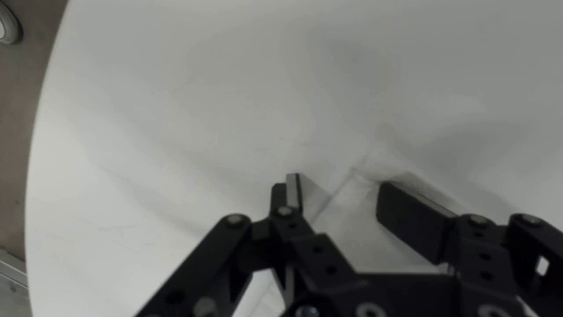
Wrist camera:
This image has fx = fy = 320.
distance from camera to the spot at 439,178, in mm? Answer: 156 mm
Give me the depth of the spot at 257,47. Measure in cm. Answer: 15.1 cm
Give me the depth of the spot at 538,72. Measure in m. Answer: 0.135 m
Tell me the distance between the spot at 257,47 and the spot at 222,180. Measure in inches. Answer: 2.9 in
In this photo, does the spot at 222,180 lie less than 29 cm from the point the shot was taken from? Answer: Yes
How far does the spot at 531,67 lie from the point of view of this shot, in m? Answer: 0.135 m
